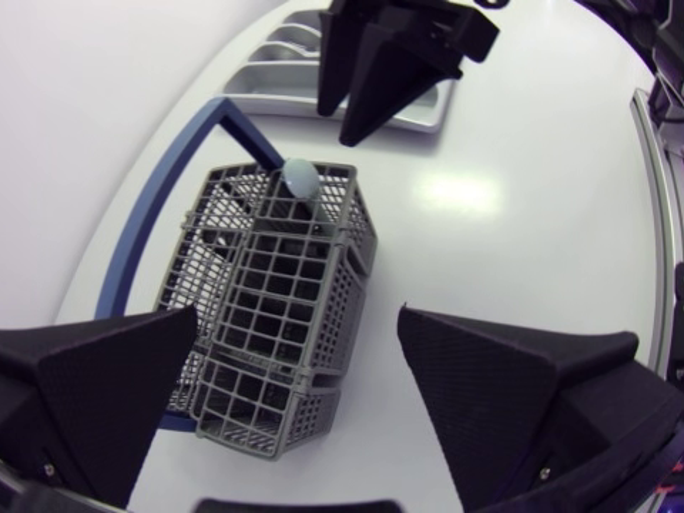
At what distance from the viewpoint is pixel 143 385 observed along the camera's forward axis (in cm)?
6.5

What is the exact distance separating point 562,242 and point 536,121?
0.170 meters

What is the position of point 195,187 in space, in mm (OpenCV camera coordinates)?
(-224, -106, 454)

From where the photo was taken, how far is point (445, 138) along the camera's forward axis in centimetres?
36.8

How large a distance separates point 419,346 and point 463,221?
258mm

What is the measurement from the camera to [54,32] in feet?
0.928

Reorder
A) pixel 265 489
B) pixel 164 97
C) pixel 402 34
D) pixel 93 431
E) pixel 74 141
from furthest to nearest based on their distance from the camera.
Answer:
pixel 164 97 → pixel 74 141 → pixel 265 489 → pixel 402 34 → pixel 93 431

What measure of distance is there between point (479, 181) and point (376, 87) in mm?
223

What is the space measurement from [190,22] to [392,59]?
2.315 feet

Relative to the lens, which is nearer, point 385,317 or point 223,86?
point 385,317

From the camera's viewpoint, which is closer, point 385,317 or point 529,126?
point 385,317

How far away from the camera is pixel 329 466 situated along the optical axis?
26.2cm

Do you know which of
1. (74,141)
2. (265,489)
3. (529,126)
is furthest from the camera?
(74,141)

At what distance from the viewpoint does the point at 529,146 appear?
0.332 m

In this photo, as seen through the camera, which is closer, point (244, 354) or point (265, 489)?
point (244, 354)

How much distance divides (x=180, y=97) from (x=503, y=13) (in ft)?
2.408

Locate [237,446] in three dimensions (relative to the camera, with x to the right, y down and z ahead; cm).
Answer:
(-6.1, 12.3, 17.2)

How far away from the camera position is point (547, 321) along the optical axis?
0.856 feet

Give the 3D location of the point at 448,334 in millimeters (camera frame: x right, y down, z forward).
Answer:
(28, 20, 80)

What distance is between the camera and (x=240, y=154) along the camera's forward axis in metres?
0.454

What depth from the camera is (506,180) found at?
0.326m

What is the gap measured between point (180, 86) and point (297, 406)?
28.35 inches

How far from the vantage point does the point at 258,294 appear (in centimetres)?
21.6
